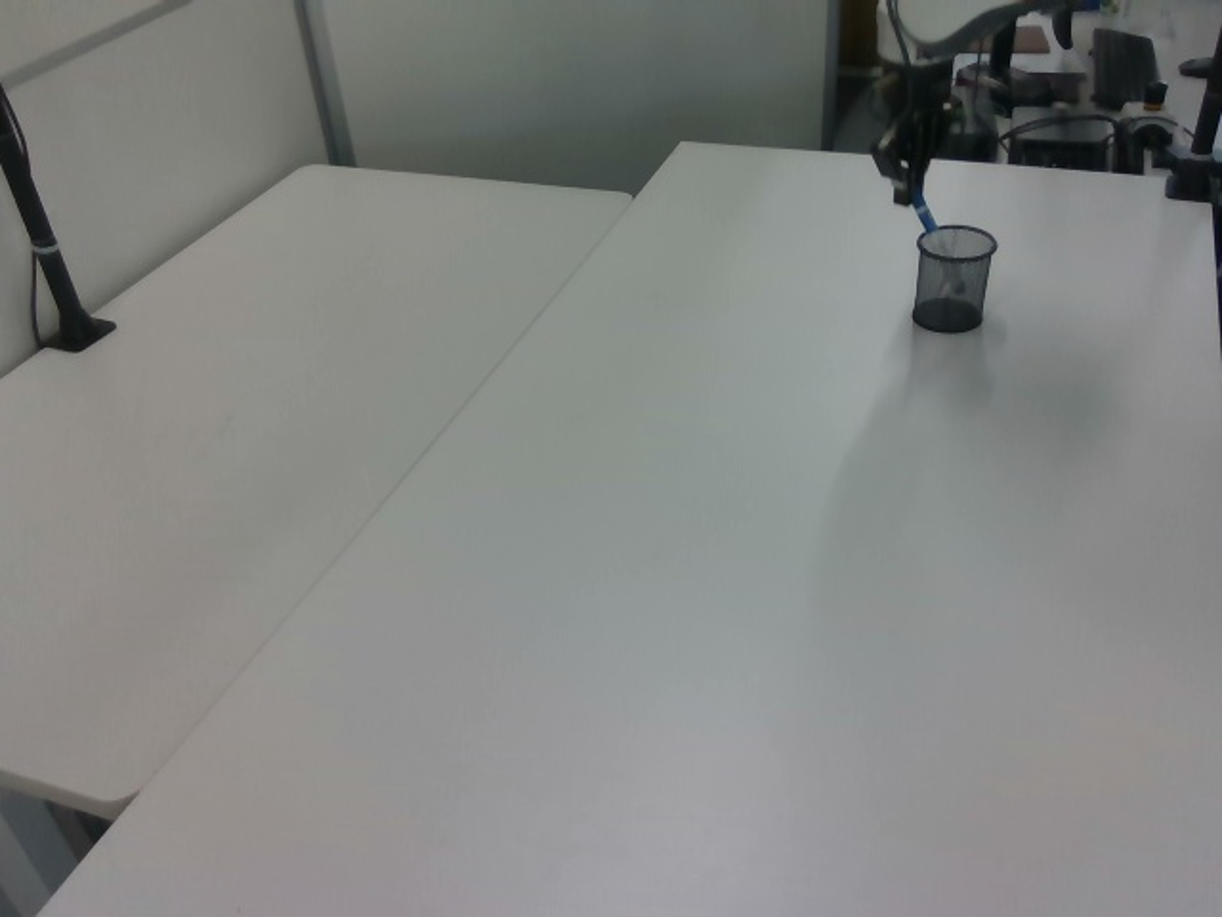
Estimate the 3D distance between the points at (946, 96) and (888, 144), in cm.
7.6
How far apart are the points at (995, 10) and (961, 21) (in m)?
0.033
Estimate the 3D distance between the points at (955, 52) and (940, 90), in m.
0.160
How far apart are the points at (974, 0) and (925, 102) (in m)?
0.213
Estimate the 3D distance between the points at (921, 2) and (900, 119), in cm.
21.2
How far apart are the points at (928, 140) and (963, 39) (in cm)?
24.5
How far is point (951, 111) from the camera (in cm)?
133.3
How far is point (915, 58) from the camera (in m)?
1.217
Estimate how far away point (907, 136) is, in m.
1.289
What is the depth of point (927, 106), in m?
1.256
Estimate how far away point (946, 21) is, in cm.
106.5
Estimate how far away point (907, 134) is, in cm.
128.8
